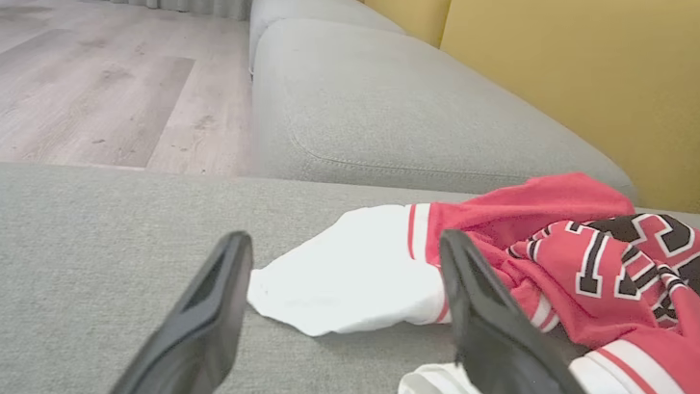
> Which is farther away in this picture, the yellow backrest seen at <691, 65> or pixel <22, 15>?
pixel <22, 15>
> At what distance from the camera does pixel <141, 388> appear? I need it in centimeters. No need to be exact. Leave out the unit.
6
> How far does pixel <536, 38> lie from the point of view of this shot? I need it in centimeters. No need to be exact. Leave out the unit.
110
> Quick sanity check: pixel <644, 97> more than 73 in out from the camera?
no
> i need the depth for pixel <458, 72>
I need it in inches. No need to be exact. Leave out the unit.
43
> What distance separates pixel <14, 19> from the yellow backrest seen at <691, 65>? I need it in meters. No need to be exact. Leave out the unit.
2.82
